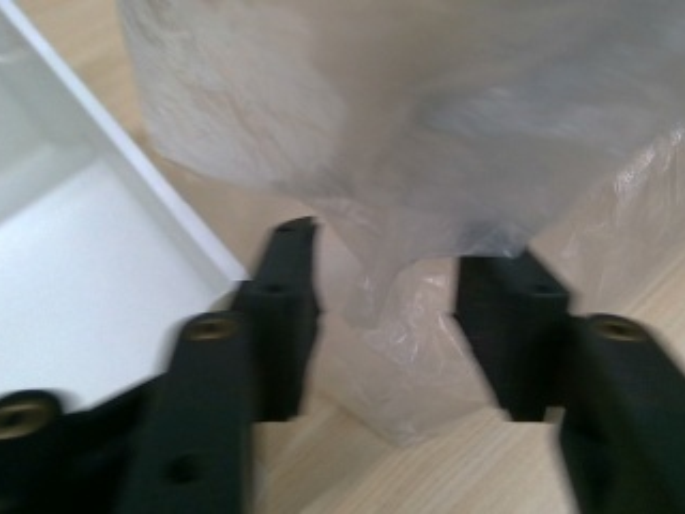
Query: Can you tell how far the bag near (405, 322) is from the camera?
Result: Depth: 189 mm.
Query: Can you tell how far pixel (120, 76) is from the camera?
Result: Depth: 262 mm.
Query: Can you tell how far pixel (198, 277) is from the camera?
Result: Depth: 205 mm.
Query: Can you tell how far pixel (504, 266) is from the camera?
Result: Depth: 90 mm.
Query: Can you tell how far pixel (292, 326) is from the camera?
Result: Depth: 80 mm.
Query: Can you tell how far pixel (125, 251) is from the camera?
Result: Depth: 213 mm.
